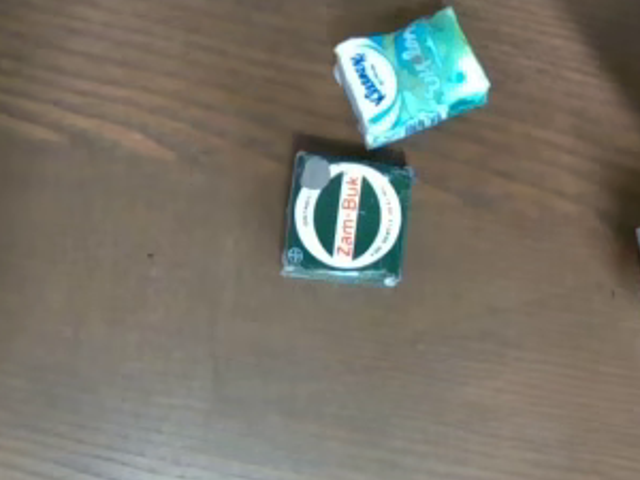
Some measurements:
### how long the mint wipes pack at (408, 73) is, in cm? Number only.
7.0

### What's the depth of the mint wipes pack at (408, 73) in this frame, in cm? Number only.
35.7

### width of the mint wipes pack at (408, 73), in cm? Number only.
4.9

